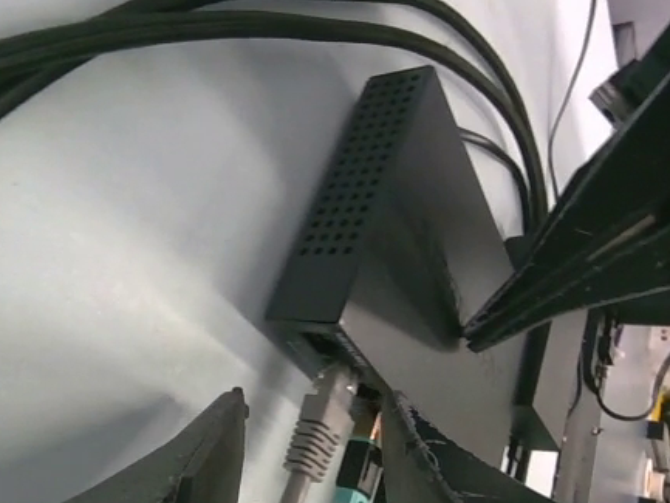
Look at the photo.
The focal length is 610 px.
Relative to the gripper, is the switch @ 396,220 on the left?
No.
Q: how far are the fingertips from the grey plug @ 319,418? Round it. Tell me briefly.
From the end effector fingertips to the grey plug @ 319,418 it is 2 cm.
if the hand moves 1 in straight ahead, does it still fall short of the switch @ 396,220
Yes.
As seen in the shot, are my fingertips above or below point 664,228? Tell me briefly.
The fingertips appear below point 664,228 in the shot.
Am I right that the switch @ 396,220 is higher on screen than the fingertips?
Yes.
